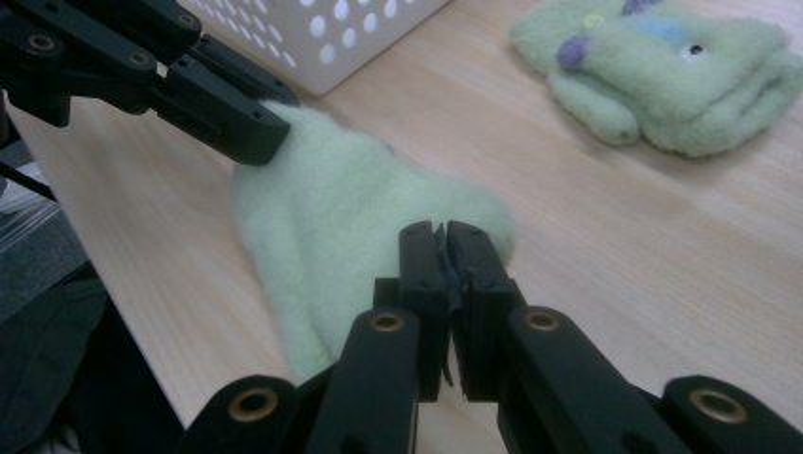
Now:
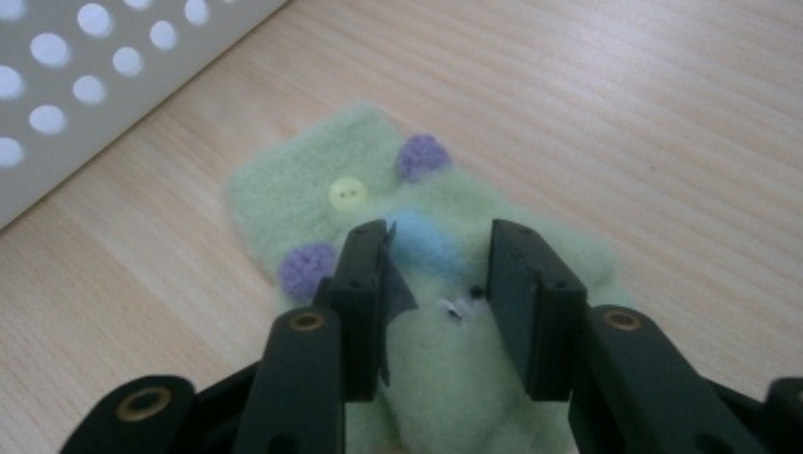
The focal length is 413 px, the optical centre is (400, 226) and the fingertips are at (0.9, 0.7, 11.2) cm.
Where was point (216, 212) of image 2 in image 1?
[496, 50]
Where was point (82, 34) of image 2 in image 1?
out of view
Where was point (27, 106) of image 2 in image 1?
out of view
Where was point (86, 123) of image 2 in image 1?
[406, 12]
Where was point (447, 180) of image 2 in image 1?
[662, 8]
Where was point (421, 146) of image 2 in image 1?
out of view
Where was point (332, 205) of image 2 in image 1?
[585, 26]
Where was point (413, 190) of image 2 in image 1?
[639, 15]
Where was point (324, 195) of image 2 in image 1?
[580, 22]
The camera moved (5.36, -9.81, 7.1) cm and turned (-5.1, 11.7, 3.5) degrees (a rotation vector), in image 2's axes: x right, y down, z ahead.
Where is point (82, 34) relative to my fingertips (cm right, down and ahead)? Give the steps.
In image 1: out of view, so can't triangulate
Depth: about 12.0 cm
Right of the camera = (x - centre x) * depth / focal length = (82 - 400) * 12.0 / 413 = -9.2 cm
Down from the camera = (y - centre y) * depth / focal length = (34 - 226) * 12.0 / 413 = -5.6 cm
From the fingertips = (right, down, depth) - fingertips = (-9.2, -5.6, 12.0) - (0.9, 0.7, 11.2) = (-10.1, -6.3, 0.8) cm
Between the fingers? no
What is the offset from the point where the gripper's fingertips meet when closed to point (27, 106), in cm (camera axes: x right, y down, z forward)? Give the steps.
In image 1: out of view, so can't triangulate
Depth: about 11.9 cm
Right of the camera: about -10.9 cm
Down from the camera: about -3.5 cm
From the fingertips = (right, down, depth) - fingertips = (-10.9, -3.5, 11.9) - (0.9, 0.7, 11.2) = (-11.8, -4.2, 0.7) cm
Between the fingers? no
